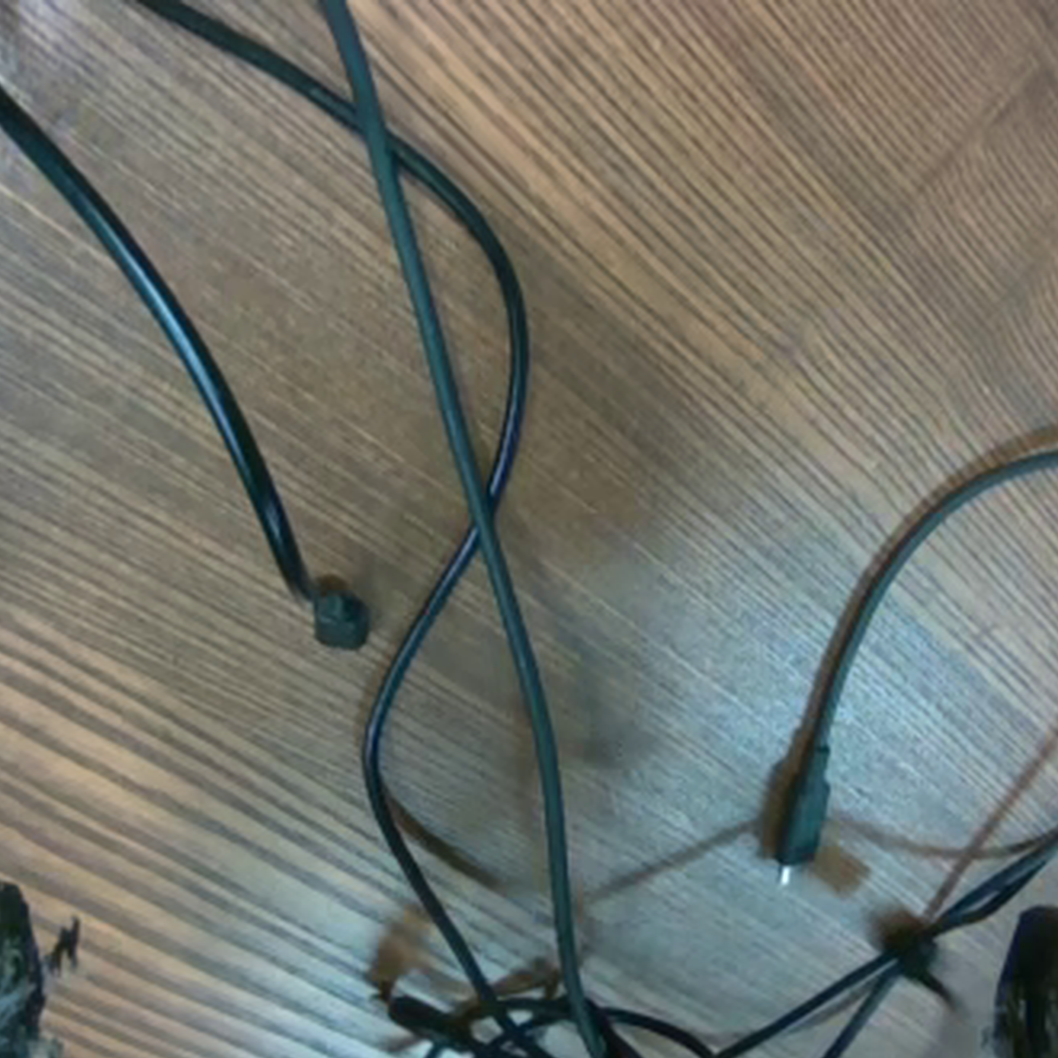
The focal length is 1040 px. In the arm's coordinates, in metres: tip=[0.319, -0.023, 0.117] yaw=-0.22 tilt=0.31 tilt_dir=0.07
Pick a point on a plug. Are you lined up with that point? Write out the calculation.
Plug: at (799, 828)
Spot straight below the gripper: (340, 523)
Offset right in the picture ~ 0.116 m
Offset up in the picture ~ -0.095 m
Picture right, in the arm's axes = (cos(yaw), sin(yaw)) = (cos(-0.22), sin(-0.22)) = (0.976, -0.218)
Picture up, in the arm's axes = (-sin(yaw), cos(yaw)) = (0.218, 0.976)
Move = offset right * picture right + offset up * picture up = 0.116 * (0.976, -0.218) + (-0.095) * (0.218, 0.976) = (0.093, -0.118) m
New position = tip + move = (0.319, -0.023) + (0.093, -0.118) = (0.412, -0.141) m
Distance to move = sqrt(0.093**2 + (-0.118)**2) = 0.150 m
Lined up (within 0.02 m)? 0.150 >= 0.02, so no
